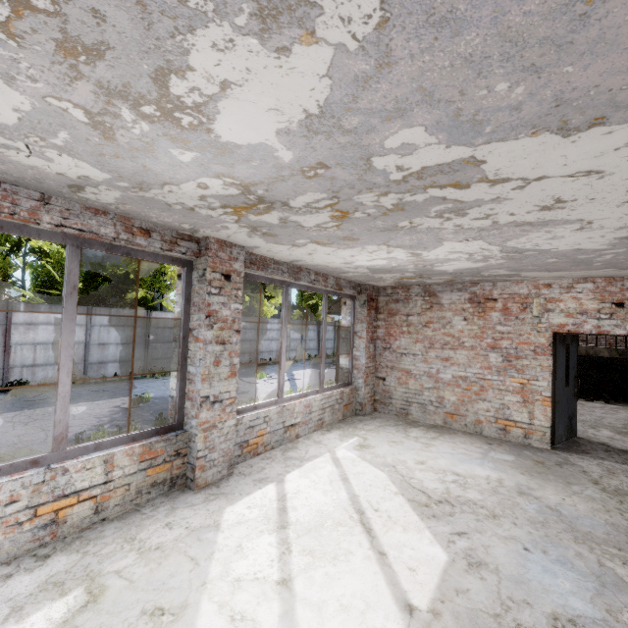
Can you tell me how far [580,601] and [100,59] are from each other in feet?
15.5

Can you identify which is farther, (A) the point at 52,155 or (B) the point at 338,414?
(B) the point at 338,414

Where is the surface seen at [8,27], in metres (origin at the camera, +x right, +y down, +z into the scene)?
(-1.16, -1.09, 1.19)

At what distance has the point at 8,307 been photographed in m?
13.4

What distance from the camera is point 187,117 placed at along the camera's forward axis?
65.9 inches

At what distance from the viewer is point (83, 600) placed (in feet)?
7.70

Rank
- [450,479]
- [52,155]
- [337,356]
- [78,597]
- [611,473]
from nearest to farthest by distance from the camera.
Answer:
[52,155] → [78,597] → [450,479] → [611,473] → [337,356]

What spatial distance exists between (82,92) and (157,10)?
71 cm

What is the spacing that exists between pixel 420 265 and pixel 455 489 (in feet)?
10.9

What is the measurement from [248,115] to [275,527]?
12.0 feet

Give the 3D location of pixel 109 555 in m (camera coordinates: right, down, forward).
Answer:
(-1.82, 2.15, 2.79)

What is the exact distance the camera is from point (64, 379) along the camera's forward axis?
10.0 ft

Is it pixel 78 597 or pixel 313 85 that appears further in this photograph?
pixel 78 597

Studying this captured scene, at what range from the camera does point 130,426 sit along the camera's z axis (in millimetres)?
8633

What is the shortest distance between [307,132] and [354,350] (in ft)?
20.9

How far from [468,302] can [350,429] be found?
12.2 ft

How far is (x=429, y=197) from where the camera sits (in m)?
2.55

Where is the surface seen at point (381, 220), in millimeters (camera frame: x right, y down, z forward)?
(672, -937, 3139)

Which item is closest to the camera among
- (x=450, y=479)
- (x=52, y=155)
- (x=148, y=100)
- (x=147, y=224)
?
(x=148, y=100)

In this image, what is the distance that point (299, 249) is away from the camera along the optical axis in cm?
453

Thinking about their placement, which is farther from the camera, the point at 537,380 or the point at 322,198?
the point at 537,380

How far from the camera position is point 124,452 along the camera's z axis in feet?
11.1

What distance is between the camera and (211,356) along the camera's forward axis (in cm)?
404
